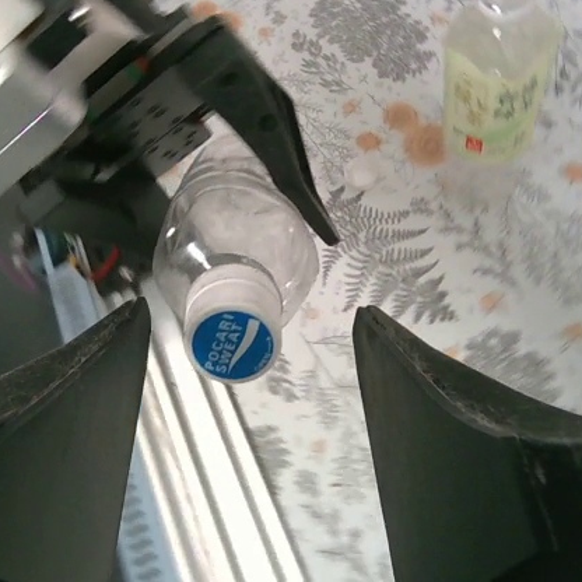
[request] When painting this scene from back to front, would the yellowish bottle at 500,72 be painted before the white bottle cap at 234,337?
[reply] Yes.
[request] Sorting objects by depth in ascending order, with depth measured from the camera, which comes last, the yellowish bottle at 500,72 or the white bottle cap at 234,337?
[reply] The yellowish bottle.
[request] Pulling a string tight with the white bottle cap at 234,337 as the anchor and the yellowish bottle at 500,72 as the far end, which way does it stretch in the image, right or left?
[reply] Right.
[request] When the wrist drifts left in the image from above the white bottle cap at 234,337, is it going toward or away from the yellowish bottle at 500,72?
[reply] Away from.
